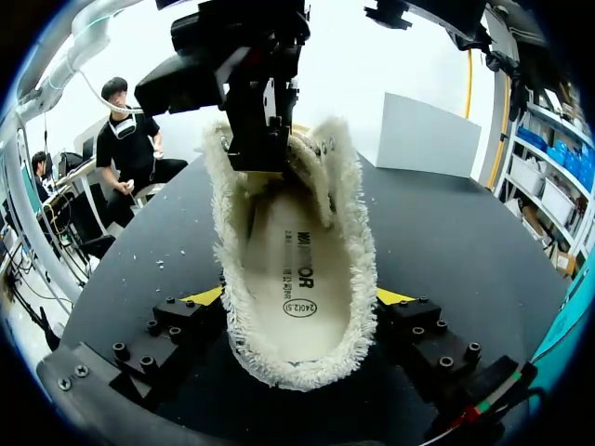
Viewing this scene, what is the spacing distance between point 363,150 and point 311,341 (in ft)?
1.26

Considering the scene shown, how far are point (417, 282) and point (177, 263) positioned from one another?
7.80 inches

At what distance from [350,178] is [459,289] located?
0.14 metres

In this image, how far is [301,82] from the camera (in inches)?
46.79

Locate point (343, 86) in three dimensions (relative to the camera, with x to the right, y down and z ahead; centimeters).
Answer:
(33.6, -101.1, 120.2)

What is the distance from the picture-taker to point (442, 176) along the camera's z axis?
12.97 inches

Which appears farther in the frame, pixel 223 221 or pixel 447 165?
pixel 447 165

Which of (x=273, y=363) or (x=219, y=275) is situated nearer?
(x=273, y=363)

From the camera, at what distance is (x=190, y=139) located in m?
1.43

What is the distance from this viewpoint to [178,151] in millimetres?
1488

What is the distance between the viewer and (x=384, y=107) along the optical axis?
0.27 m

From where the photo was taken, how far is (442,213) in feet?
0.69

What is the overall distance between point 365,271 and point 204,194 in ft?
0.76

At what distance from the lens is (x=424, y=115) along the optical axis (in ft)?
0.87

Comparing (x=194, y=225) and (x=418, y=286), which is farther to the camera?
(x=194, y=225)

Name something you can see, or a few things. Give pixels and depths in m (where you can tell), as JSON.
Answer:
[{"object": "shoe tongue", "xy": [297, 172]}, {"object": "cream insole", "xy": [295, 269], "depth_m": 0.115}]

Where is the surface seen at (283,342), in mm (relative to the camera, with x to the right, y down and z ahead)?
(-7, 57, 80)

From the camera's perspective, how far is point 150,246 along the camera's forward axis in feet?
0.51
